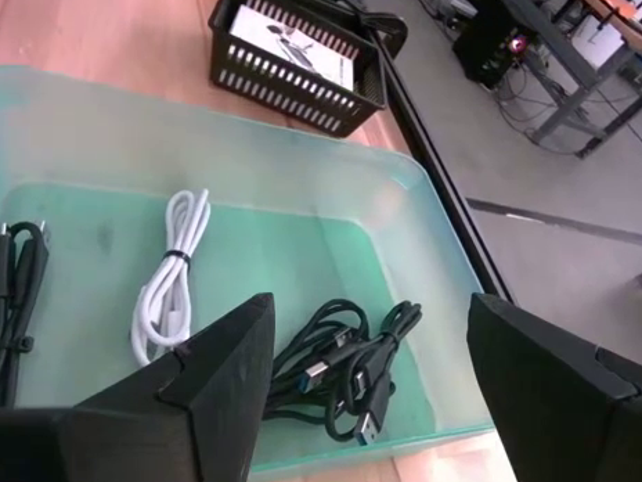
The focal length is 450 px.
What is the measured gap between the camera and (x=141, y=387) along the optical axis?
6.6 centimetres

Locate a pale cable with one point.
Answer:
(172, 272)

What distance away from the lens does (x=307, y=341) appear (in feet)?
0.832

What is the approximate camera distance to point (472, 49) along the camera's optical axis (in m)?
3.146

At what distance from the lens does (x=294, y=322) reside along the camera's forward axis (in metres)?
0.273

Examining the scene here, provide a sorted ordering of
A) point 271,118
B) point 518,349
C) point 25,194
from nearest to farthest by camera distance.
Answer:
point 518,349 < point 25,194 < point 271,118

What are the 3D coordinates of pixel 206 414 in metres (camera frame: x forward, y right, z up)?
(0.066, -0.017, -0.025)

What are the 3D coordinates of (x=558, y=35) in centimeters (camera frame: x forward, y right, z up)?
(278.3, 150.2, 129.9)

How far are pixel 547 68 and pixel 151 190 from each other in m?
3.600

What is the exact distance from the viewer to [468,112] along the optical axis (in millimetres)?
2782

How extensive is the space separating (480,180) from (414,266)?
7.213ft

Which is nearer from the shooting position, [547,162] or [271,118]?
[271,118]

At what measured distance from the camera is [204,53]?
1.322 feet

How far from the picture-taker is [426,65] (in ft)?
9.596

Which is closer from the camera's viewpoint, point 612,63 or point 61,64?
point 61,64

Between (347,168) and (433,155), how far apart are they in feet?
0.498

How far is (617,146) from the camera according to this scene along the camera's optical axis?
142.28 inches

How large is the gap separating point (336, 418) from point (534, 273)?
2054 millimetres
